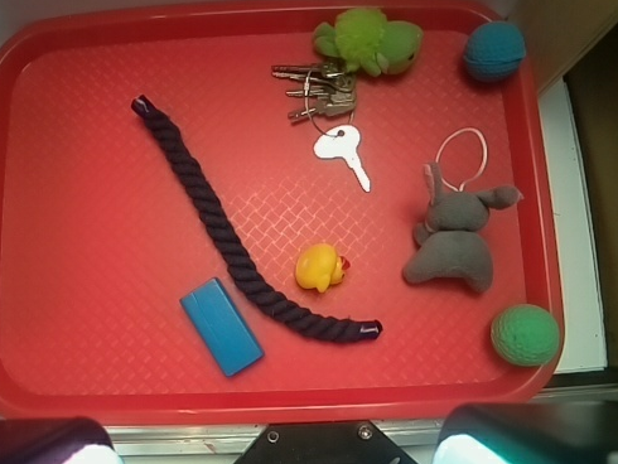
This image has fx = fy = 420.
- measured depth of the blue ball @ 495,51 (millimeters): 276
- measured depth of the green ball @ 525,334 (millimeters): 264
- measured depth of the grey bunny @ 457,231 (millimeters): 267
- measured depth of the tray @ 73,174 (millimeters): 323
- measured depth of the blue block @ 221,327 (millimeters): 295
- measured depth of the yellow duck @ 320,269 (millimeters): 277
